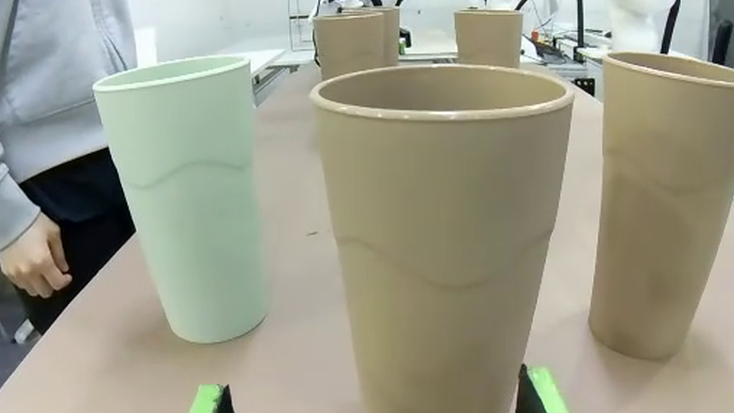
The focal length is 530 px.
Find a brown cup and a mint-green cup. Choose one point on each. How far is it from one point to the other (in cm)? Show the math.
Brown cup: pixel (445, 218), depth ≈ 14.5 cm
Mint-green cup: pixel (177, 119), depth ≈ 24.8 cm
Difference in the image plane ≈ 11.8 cm
Depth difference = 24.8 − 14.5 = 10.3 cm
Straight-line distance = √(difference in the image plane² + depth difference²) = √(11.8² + 10.3²) = 15.7 cm
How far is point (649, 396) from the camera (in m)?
0.23
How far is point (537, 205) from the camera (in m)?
0.15
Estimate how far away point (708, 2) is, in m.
3.15
